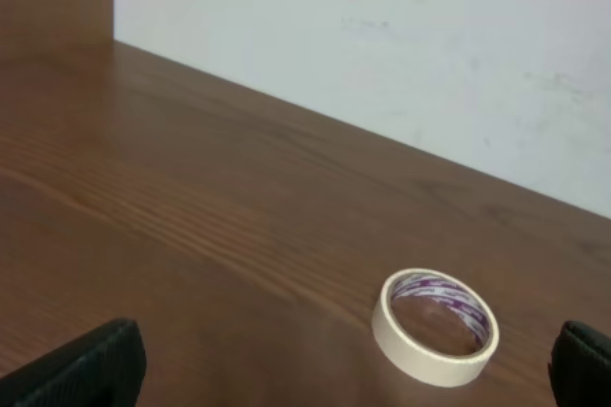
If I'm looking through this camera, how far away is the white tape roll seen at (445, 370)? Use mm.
Around 294 millimeters

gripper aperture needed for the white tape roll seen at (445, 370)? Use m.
Around 0.083 meters

